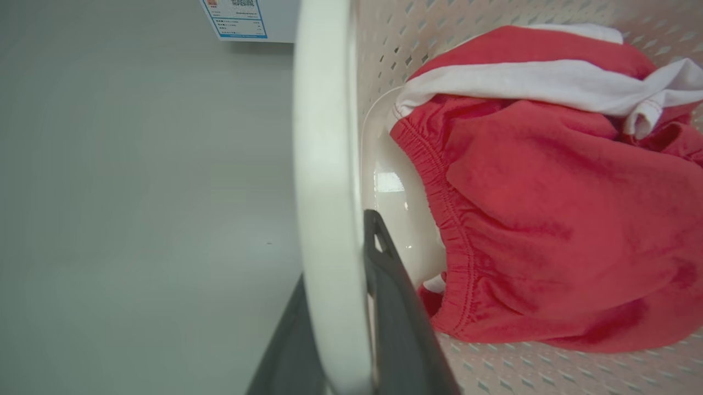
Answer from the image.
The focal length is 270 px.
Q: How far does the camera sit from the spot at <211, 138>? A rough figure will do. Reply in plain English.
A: Roughly 234 millimetres.
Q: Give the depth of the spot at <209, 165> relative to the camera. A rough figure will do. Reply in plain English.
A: Roughly 233 millimetres from the viewpoint.
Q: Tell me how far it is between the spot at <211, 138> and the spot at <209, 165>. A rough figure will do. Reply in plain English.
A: approx 24 millimetres
